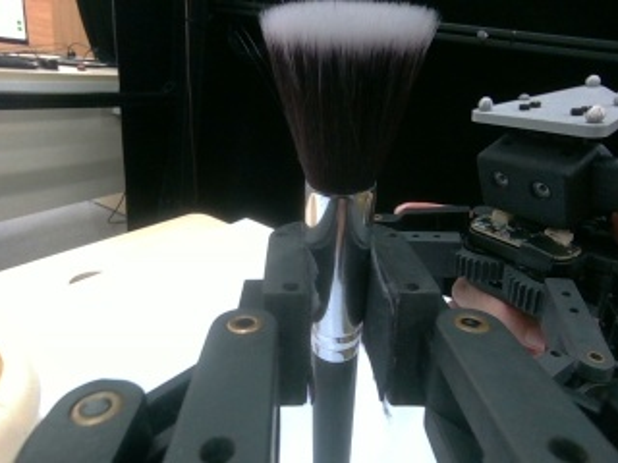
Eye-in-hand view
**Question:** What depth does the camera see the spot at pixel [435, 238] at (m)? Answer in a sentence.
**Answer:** The estimated depth of the spot at pixel [435, 238] from the camera is 0.205 m.

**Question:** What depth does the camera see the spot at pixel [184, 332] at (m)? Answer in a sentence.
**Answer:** The estimated depth of the spot at pixel [184, 332] from the camera is 0.379 m.

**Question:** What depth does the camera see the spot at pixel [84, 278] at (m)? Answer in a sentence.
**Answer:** The estimated depth of the spot at pixel [84, 278] from the camera is 0.462 m.

